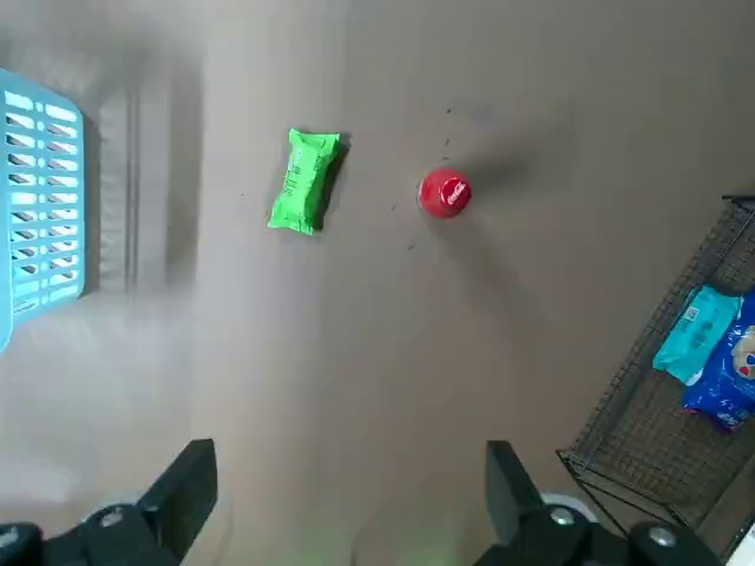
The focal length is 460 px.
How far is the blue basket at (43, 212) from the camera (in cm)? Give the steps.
Physical span ≈ 24.2 cm
Edges: (43, 87), (43, 309)
Span in pixels = 309 - 87 = 222 px
Depth = focal length * physical span / span in pixels = 460 * 24.2 / 222 = 50.1 cm
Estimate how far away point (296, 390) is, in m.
0.621
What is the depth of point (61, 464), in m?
0.649
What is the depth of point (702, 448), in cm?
62.2
